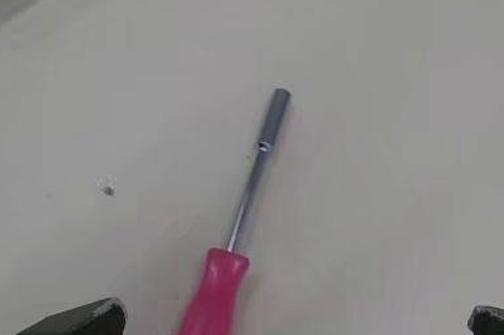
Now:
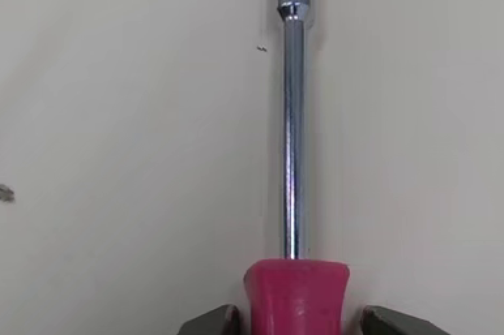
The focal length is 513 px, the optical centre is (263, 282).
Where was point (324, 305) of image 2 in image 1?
[241, 276]
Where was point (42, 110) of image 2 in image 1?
[137, 158]
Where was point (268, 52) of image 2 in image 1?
[250, 160]
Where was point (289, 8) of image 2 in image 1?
[263, 144]
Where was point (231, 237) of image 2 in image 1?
[209, 239]
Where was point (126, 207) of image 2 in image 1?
[164, 213]
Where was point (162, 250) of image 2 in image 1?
[176, 236]
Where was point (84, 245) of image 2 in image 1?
[141, 225]
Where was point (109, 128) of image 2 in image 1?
[166, 175]
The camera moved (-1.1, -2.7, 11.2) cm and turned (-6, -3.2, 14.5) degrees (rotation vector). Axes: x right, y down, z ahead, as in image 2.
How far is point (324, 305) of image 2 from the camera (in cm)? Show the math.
In image 1: (241, 276)
Lens distortion: small
With the camera's turn undone = (241, 276) rotated by (6, 3.2, -14.5) degrees = (262, 225)
Parallax in y = 225 - 305 = -80 px
Pixels from centre = 225 - 282 = -57 px
Depth = (focal length * move down - pixels from centre * move ahead) / parallax = (513 * (-2.7) - (-57) * 11.2) / (-80) = (-1385.1 - (-638.4)) / (-80) = -746.7 / (-80) = 9.3 cm
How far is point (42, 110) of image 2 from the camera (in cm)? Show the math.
In image 1: (137, 158)
Lens distortion: small
With the camera's turn undone = (137, 158) rotated by (6, 3.2, -14.5) degrees = (130, 135)
Parallax in x = 130 - 42 = 88 px
Pixels from centre = 130 - 263 = -133 px
Depth = (focal length * move right - pixels from centre * move ahead) / parallax = (513 * (-1.1) - (-133) * 11.2) / 88 = (-564.3 - (-1489.6)) / 88 = 925.3 / 88 = 10.5 cm
